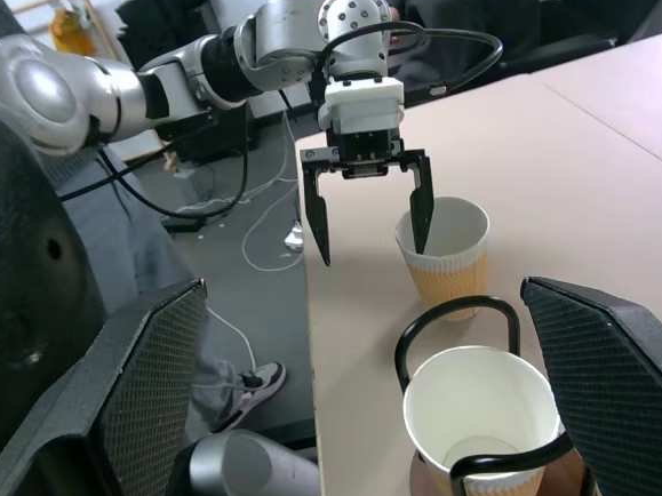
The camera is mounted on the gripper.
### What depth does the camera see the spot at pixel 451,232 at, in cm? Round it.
39

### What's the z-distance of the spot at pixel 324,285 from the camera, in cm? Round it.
47

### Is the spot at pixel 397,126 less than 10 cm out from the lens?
no

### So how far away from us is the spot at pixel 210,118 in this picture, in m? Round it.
0.45

